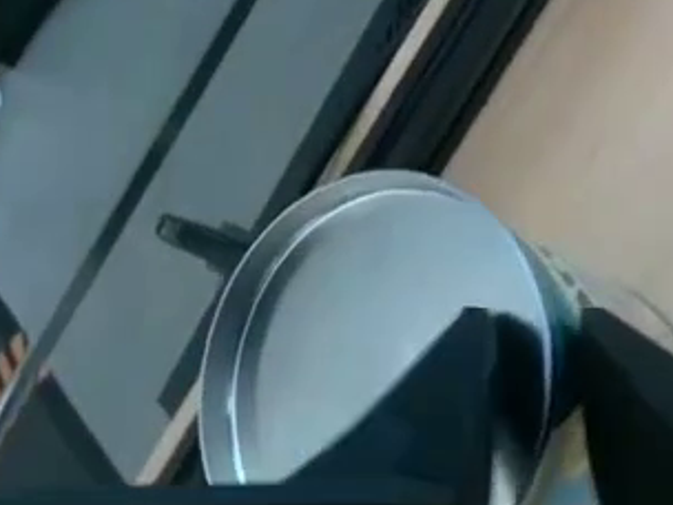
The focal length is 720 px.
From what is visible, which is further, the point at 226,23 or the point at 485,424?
the point at 226,23

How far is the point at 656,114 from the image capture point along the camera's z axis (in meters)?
0.20

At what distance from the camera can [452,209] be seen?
0.397 feet

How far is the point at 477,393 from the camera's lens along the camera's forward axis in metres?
0.08

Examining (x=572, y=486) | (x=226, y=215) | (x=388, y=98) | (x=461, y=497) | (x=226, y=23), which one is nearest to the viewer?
(x=461, y=497)

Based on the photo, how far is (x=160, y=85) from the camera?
194.9 centimetres

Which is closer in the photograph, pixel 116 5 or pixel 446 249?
pixel 446 249

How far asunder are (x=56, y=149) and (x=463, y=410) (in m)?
2.31

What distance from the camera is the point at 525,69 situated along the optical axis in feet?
0.77

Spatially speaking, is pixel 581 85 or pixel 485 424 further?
pixel 581 85

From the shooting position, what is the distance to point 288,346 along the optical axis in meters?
0.14

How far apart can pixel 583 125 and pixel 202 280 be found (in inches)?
60.44

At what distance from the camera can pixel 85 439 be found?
184.7 cm

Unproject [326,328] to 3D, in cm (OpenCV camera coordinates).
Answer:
(-0.1, 1.4, 13.6)

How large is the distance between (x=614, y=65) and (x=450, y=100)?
5.5 centimetres

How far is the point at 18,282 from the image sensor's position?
2.20m

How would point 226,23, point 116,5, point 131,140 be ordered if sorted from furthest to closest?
1. point 116,5
2. point 131,140
3. point 226,23

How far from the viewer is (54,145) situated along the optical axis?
2230 millimetres

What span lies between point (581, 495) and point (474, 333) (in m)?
0.04

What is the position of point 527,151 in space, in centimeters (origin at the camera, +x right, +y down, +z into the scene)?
(6.3, -3.3, 22.9)

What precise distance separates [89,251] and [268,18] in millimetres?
774

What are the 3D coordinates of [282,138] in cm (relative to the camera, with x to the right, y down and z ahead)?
(-11.1, -25.2, 161.4)

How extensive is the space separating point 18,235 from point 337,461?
2366mm
